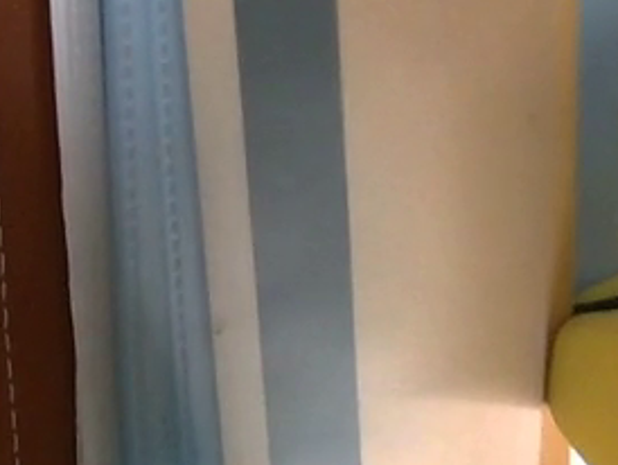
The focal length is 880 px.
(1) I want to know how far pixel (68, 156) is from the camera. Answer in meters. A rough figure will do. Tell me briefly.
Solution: Pixel (68, 156) sits 0.09 m from the camera.
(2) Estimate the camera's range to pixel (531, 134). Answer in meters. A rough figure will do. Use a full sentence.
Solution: From where the picture was taken, pixel (531, 134) is about 0.12 m away.
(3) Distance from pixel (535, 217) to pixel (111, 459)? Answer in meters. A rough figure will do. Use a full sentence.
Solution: The direct distance between pixel (111, 459) and pixel (535, 217) works out to 0.06 m.
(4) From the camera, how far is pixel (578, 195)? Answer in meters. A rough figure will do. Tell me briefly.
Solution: The depth of pixel (578, 195) is 0.13 m.
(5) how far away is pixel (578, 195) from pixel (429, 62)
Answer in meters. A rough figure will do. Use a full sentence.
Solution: Taking depth into account, pixel (429, 62) and pixel (578, 195) are 0.03 m apart.
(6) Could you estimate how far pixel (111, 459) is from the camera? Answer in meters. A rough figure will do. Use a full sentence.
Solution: From the look of it, pixel (111, 459) is 0.10 m from the camera.
